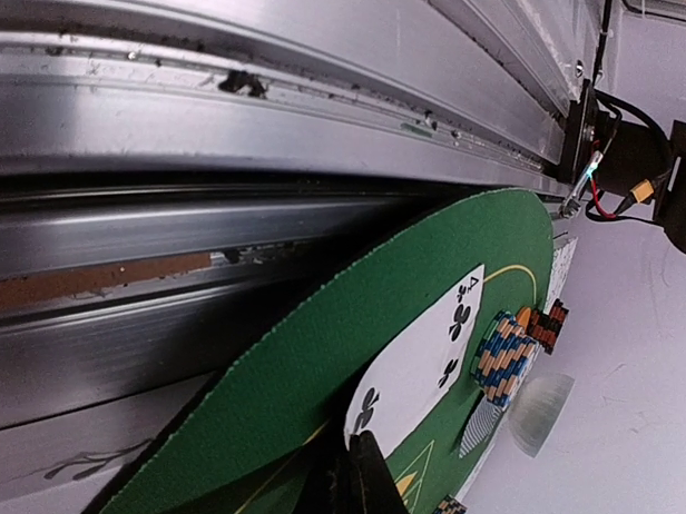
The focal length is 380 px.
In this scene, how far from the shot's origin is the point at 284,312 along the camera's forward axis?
6.7 cm

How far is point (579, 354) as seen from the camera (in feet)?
1.545

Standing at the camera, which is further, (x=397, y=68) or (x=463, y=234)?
(x=463, y=234)

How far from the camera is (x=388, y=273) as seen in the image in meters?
0.087

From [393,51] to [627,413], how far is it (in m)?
0.610

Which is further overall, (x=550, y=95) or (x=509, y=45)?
(x=550, y=95)

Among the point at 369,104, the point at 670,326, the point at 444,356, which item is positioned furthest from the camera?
the point at 670,326

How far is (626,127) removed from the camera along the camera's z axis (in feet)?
0.739

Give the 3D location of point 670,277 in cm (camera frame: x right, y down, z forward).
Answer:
(43.8, 3.0, 37.5)

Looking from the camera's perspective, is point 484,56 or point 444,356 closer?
point 484,56

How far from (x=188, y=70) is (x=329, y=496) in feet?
0.253

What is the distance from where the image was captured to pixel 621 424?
42.7 cm

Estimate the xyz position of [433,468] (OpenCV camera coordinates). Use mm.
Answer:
(57, 134, 210)

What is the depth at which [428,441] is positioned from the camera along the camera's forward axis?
167 millimetres

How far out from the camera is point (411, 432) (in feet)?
0.456

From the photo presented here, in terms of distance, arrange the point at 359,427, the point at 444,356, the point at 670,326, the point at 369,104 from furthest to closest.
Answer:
1. the point at 670,326
2. the point at 444,356
3. the point at 359,427
4. the point at 369,104

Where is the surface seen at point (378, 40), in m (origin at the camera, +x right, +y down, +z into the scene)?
(0.006, -0.039, 0.061)

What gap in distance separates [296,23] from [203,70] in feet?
0.050

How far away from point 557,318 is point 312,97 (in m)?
0.268

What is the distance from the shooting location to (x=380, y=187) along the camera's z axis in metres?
0.097

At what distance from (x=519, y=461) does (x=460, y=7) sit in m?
0.683

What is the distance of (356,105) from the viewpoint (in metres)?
0.070

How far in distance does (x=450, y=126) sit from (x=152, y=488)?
112 millimetres
